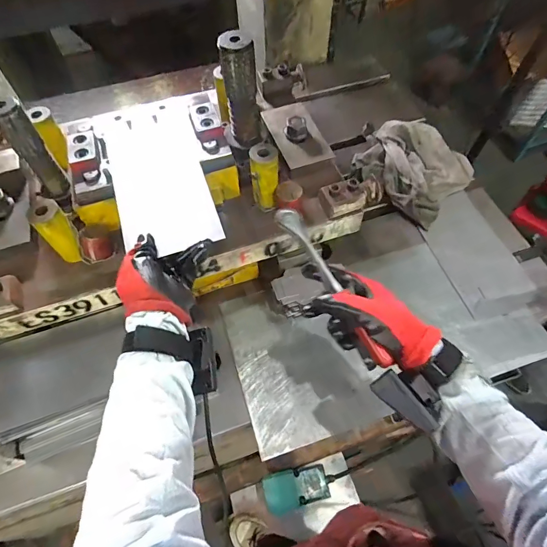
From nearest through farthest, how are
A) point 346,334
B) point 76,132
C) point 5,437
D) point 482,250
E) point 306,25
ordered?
1. point 346,334
2. point 5,437
3. point 76,132
4. point 482,250
5. point 306,25

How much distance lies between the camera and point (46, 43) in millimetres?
1774

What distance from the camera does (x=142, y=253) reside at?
0.428 meters

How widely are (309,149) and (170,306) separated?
39.4 centimetres

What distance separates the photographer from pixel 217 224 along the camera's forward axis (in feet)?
1.592

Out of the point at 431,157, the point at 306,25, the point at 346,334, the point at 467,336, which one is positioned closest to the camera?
the point at 346,334

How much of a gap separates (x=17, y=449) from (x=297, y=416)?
0.391 m

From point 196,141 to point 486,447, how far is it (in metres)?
0.519

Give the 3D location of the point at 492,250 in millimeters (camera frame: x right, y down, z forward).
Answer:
(409, -42, 715)

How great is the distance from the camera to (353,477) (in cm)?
129.8

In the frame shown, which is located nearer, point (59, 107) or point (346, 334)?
point (346, 334)

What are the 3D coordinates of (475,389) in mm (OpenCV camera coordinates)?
(198, 114, 376)

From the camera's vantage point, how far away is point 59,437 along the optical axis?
548 mm

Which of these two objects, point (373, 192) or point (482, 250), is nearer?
point (373, 192)

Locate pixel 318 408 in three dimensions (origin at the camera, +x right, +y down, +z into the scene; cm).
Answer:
(6.8, 20.3, 57.6)

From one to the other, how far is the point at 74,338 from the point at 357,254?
48.7 cm

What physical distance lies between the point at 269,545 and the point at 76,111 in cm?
152.5

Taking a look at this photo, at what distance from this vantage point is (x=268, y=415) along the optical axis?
0.573 m

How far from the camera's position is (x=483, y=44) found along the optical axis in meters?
2.309

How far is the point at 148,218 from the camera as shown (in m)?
0.495

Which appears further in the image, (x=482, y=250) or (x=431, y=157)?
(x=431, y=157)

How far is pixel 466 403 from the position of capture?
0.369 meters

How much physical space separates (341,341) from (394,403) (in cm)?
8.6
